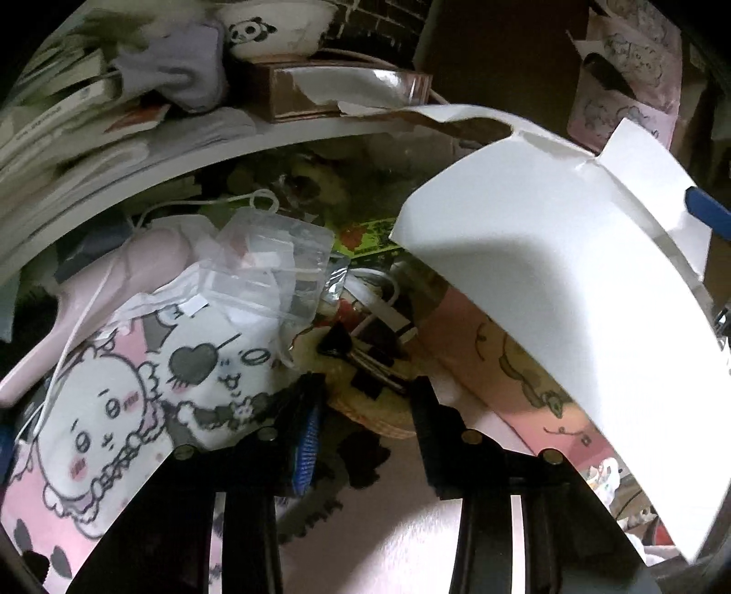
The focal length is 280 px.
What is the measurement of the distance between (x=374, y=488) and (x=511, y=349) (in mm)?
101

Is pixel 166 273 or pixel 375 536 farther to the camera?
pixel 166 273

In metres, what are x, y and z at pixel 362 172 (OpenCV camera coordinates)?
(-0.003, -0.157, 0.288)

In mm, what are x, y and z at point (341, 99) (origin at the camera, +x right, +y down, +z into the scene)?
(-19, -173, 182)

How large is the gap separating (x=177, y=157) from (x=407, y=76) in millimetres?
213

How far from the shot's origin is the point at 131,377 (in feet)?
0.37

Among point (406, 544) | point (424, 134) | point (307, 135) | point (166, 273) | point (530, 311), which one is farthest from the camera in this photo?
point (424, 134)

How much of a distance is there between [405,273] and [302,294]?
8.7 cm

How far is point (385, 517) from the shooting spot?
0.10 m

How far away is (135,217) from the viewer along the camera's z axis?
0.512ft

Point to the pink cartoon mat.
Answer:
[114,411]

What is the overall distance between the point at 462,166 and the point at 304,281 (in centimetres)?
12.3

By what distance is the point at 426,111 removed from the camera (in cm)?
11.8

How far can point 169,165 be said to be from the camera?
0.393 ft

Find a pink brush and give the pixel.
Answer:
(92,311)

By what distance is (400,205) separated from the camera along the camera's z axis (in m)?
0.25

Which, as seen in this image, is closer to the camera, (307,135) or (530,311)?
(530,311)

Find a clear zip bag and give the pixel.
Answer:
[270, 265]

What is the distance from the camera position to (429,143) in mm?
278

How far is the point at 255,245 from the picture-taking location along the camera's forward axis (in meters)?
0.17
